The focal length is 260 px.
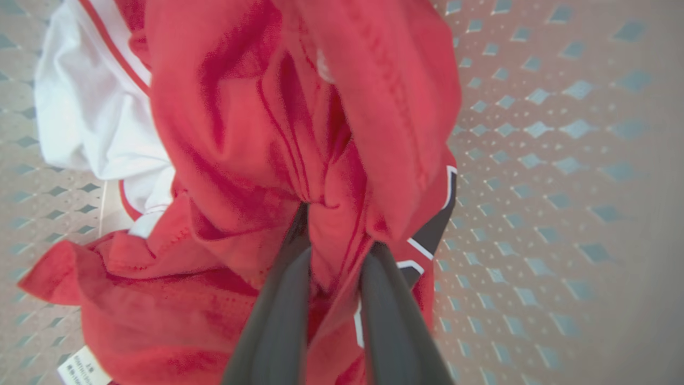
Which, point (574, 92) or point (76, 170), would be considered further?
point (76, 170)

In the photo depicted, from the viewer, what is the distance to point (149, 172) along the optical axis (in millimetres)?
145

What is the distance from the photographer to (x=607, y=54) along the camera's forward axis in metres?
0.063

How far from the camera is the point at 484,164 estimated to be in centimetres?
10.9

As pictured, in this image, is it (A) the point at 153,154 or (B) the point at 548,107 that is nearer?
(B) the point at 548,107

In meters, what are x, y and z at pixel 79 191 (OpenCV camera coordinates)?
(-0.152, -0.001, 0.147)

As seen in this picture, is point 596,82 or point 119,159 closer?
point 596,82

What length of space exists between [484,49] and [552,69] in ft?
0.095

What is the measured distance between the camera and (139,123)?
134mm

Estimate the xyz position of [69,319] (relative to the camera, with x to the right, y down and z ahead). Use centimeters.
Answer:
(-16.6, 7.8, 15.2)

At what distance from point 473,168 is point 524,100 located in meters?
0.034

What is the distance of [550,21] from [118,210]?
233 millimetres

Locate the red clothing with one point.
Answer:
[254,133]

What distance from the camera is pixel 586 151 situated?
69mm

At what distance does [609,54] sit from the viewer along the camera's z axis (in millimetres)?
63

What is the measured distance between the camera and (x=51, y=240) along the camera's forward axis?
13.8 centimetres

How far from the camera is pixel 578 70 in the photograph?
6.8cm
